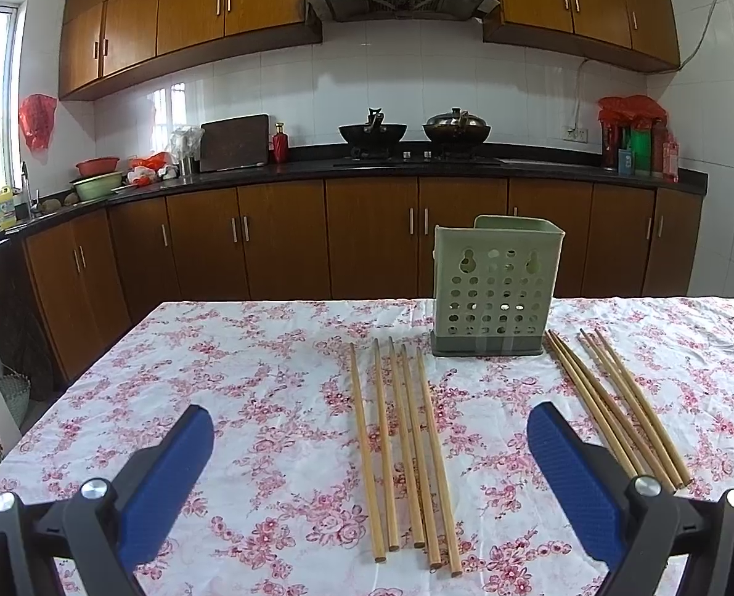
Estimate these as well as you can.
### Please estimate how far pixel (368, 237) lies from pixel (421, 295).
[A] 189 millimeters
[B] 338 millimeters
B

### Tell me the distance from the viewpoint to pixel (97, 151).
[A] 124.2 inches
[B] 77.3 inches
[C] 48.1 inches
B

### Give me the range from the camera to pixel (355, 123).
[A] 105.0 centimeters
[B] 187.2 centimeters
B

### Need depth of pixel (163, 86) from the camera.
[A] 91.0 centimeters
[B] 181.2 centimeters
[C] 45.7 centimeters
B

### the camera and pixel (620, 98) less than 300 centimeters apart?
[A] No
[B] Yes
B

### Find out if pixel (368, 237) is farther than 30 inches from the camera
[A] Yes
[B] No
A

